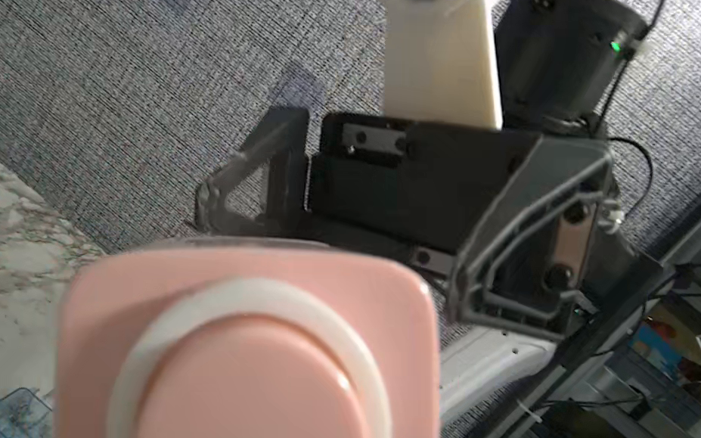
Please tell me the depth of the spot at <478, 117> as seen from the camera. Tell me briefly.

Seen from the camera, the spot at <478, 117> lies at a depth of 22.0 cm.

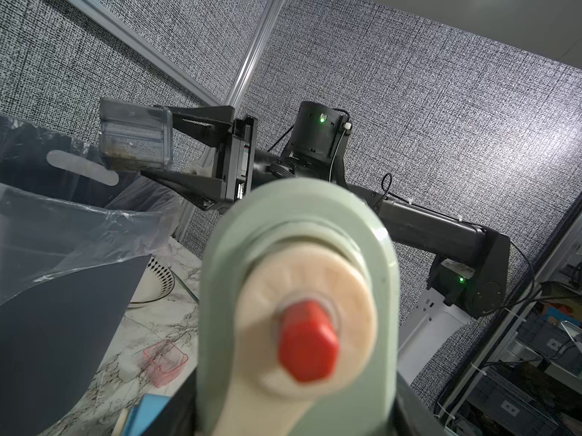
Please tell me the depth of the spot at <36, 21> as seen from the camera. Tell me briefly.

Seen from the camera, the spot at <36, 21> lies at a depth of 41.0 cm.

